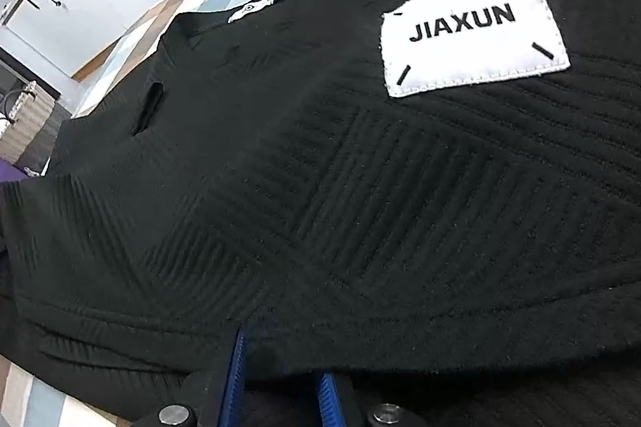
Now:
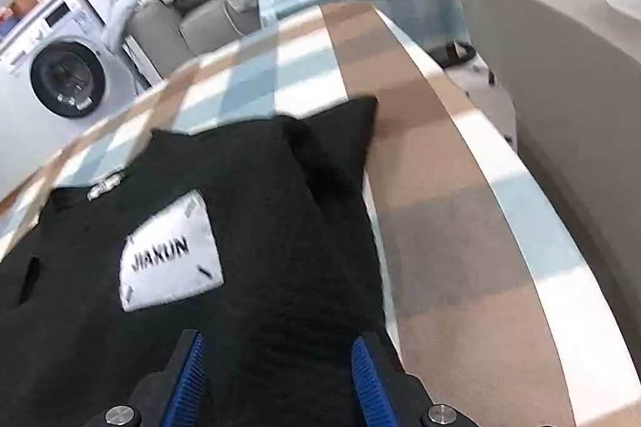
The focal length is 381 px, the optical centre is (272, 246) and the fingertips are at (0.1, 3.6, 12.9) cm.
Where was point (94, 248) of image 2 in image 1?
[249, 67]
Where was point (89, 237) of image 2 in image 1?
[239, 57]
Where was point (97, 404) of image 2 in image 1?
[309, 243]
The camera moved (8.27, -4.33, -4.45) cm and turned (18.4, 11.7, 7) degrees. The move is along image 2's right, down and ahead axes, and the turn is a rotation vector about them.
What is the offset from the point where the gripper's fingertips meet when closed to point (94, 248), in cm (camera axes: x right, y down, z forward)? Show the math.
In image 1: (249, 67)
Lens distortion: too large to triangulate
Depth by eye ≈ 31.0 cm
Right of the camera ≈ -15.8 cm
Down from the camera ≈ 0.2 cm
From the fingertips = (right, down, depth) − fingertips = (-15.8, 0.2, 31.0) − (0.1, 3.6, 12.9) = (-15.9, -3.4, 18.1) cm
Between the fingers? no
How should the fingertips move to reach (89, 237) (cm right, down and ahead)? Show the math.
In image 1: (239, 57)
Lens distortion: too large to triangulate
Depth by eye ≈ 32.9 cm
Right of the camera ≈ -17.3 cm
Down from the camera ≈ -0.8 cm
From the fingertips = (right, down, depth) − fingertips = (-17.3, -0.8, 32.9) − (0.1, 3.6, 12.9) = (-17.4, -4.4, 20.0) cm
Between the fingers? no
